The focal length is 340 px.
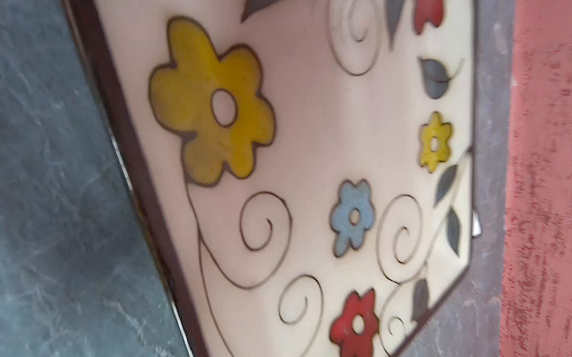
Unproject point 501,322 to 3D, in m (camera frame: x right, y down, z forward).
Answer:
(0.307, 0.193, 0.451)

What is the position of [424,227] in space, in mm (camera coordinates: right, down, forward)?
(89, 30, 211)

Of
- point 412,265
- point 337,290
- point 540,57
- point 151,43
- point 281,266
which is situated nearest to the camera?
point 151,43

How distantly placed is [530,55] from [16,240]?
1.354 feet

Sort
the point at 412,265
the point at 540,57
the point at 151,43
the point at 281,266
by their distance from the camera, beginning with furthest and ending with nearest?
1. the point at 540,57
2. the point at 412,265
3. the point at 281,266
4. the point at 151,43

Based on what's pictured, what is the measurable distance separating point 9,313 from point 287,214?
9.8cm

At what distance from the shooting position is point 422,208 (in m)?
0.208

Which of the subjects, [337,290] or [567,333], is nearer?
[337,290]

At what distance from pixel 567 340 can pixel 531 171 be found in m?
0.207

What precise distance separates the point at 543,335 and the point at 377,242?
0.389 m

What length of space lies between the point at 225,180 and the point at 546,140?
0.366 m

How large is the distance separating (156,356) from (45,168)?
8.1 centimetres

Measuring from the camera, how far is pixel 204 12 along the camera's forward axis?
0.110 m

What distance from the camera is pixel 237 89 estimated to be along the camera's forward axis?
0.120 metres

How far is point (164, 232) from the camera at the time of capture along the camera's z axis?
0.339 ft

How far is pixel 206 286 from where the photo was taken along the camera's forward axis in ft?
0.377

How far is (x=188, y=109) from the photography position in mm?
108

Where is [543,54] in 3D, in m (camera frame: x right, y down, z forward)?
(0.245, -0.108, 0.321)

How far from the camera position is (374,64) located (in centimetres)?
16.5

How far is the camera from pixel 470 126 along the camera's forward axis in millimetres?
229

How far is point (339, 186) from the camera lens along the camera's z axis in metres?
0.159

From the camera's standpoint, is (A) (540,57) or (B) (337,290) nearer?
(B) (337,290)
